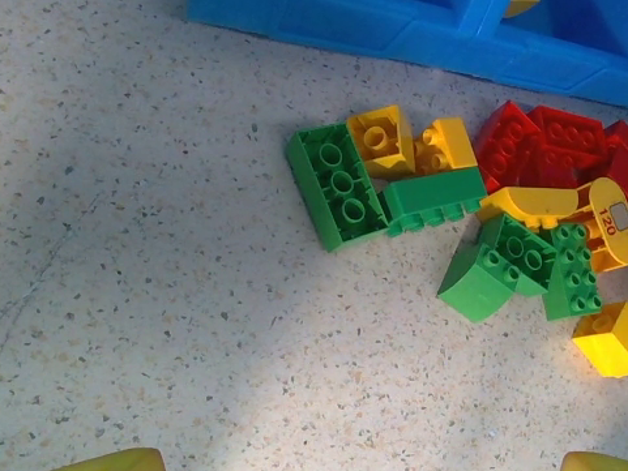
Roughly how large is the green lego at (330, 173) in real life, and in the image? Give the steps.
True size ≈ 6.3 cm
Endpoints: (312, 129), (358, 240)
Apparent size = √((358 - 312)² + (240 - 129)²) = 120 px
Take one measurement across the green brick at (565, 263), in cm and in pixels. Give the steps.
True size ≈ 6.0 cm
Endpoints: (559, 226), (575, 316)
Apparent size = √((575 - 559)² + (316 - 226)²) = 91 px
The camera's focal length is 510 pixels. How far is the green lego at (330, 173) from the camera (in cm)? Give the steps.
Depth = focal length × true size / apparent size = 510 × 6.3 / 120 = 26.8 cm
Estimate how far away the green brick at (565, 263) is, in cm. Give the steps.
Depth = focal length × true size / apparent size = 510 × 6.0 / 91 = 33.6 cm
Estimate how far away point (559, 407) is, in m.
0.330
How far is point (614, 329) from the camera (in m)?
0.323
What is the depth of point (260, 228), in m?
0.266
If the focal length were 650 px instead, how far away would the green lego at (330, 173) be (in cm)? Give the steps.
Depth = focal length × true size / apparent size = 650 × 6.3 / 120 = 34.1 cm
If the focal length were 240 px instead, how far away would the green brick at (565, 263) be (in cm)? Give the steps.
Depth = focal length × true size / apparent size = 240 × 6.0 / 91 = 15.8 cm
